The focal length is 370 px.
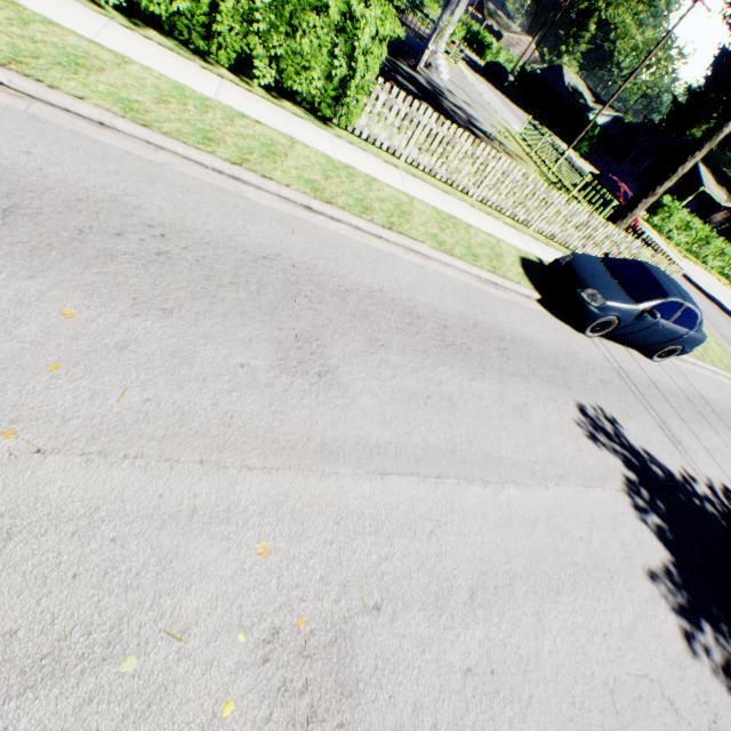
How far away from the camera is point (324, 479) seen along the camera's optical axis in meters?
3.26

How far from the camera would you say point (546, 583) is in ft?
12.4

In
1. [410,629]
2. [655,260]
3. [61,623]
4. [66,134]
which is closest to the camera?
[61,623]

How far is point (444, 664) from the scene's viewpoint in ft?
9.29

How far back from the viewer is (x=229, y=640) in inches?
90.5

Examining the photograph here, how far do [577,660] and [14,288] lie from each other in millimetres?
5878

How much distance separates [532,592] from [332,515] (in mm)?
2228

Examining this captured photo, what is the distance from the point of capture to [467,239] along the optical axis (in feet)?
27.1

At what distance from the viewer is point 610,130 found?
59031mm

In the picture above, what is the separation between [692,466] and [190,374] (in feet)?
29.9

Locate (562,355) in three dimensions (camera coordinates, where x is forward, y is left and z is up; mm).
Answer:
(7301, -3936, 194)

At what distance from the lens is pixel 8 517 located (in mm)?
2141

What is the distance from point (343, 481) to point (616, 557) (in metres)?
3.75

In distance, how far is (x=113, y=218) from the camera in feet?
12.6

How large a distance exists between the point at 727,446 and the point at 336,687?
36.0 feet

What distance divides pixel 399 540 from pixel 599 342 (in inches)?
315

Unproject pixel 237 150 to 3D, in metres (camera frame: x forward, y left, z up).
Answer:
(5.66, 1.99, 3.33)

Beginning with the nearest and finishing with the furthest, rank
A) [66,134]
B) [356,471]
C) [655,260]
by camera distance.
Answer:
1. [356,471]
2. [66,134]
3. [655,260]

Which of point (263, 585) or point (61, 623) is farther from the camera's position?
point (263, 585)

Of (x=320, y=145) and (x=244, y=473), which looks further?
(x=320, y=145)

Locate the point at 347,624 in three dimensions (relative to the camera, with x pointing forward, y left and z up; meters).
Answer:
(2.67, 0.13, -1.89)

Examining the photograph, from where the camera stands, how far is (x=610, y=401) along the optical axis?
280 inches

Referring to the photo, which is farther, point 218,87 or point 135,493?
point 218,87
